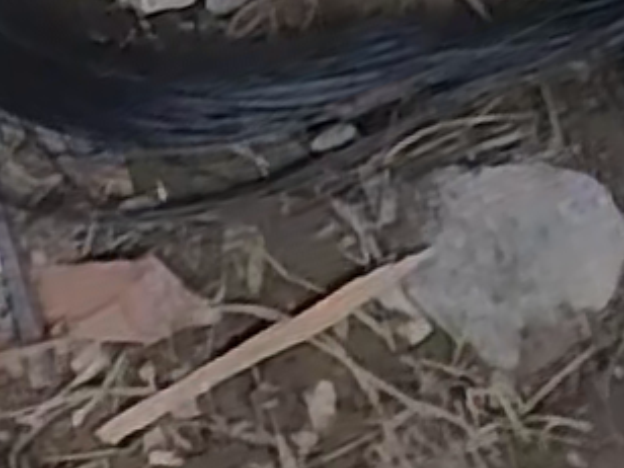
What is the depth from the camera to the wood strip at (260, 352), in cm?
58.0
